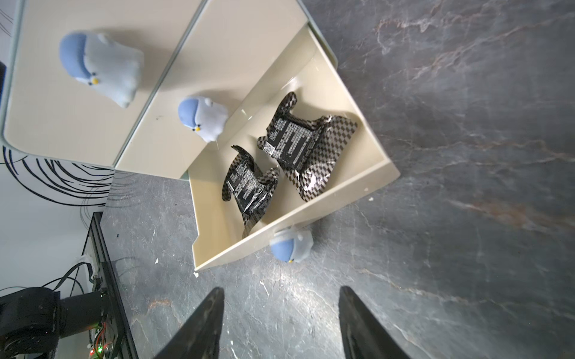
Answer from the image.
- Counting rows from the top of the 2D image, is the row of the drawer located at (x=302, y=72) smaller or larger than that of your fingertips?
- smaller
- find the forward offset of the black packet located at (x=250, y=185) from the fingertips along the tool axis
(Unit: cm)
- ~10.6 centimetres
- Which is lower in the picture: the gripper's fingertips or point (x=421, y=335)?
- point (x=421, y=335)
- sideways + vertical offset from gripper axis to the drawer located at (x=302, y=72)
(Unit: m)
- right 0.018 metres / up 0.086 metres
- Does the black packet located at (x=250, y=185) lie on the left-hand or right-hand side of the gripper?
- left
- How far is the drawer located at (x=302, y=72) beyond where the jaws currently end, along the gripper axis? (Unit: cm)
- ~15.3 centimetres
